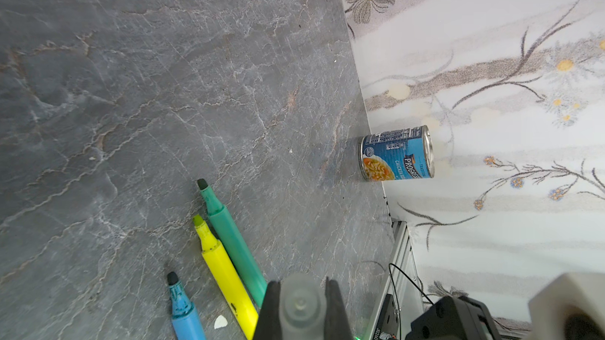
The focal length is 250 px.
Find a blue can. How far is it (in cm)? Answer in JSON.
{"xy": [395, 154], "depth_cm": 41.2}
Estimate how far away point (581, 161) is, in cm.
44.7
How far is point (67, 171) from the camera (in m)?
0.128
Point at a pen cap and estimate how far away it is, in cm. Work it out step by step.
Position in the image: (301, 305)
Edges: (280, 324), (323, 324)
Size in pixels = 323 - 280 = 43 px
True size ≈ 1.3 cm
Distance from the camera = focal length · true size / size in pixels = 250 · 1.3 / 43 = 7.6 cm
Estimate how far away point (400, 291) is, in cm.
52.8
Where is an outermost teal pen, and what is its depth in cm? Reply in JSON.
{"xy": [217, 212], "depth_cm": 18.6}
